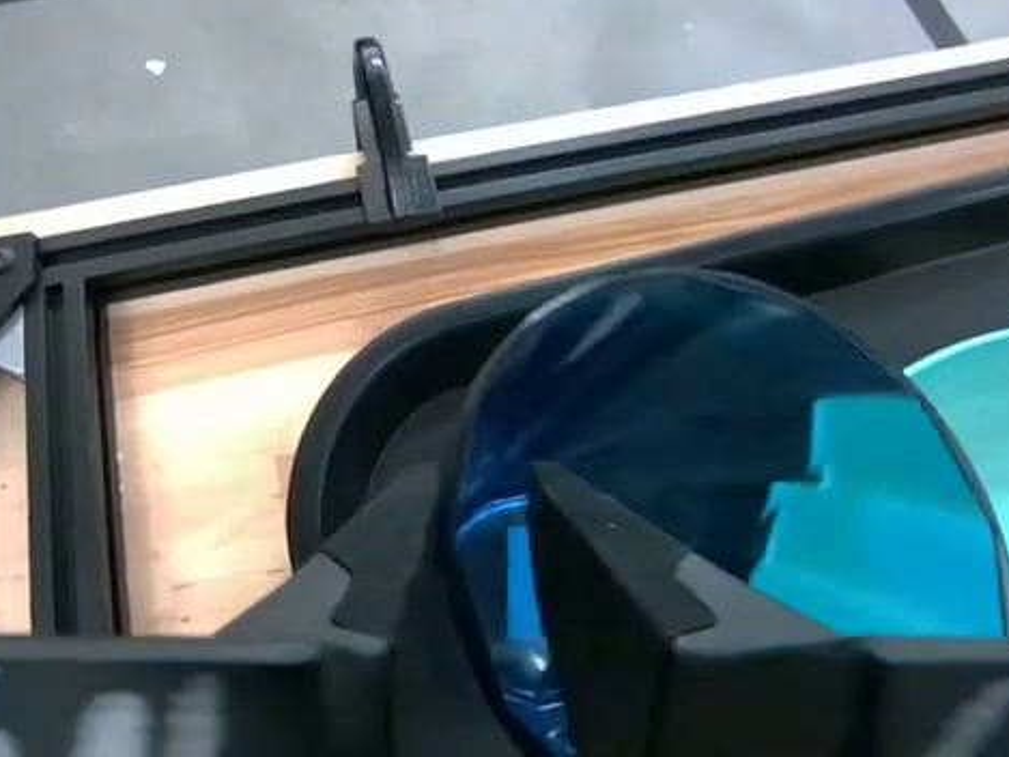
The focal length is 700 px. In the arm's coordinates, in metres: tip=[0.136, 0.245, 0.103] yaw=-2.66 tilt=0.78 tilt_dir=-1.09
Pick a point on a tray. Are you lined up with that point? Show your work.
Tray: pixel (969, 259)
Where the gripper would land, going straight down: (463, 586)
Offset right in the image ≈ 0.192 m
Offset up in the image ≈ 0.119 m
Image right, in the arm's axes = (cos(yaw), sin(yaw)) = (cos(-2.66), sin(-2.66)) = (-0.886, -0.463)
Image up, in the arm's axes = (-sin(yaw), cos(yaw)) = (0.463, -0.886)
Move = offset right × image right + offset up × image up = 0.192 × (-0.886, -0.463) + 0.119 × (0.463, -0.886) = (-0.115, -0.194) m
Target = tip + move = (0.136, 0.245) + (-0.115, -0.194) = (0.021, 0.051) m
Distance to move = √((-0.115)² + (-0.194)²) = 0.226 m
Lined up (within 0.02 m)? 0.226 ≥ 0.02, so no
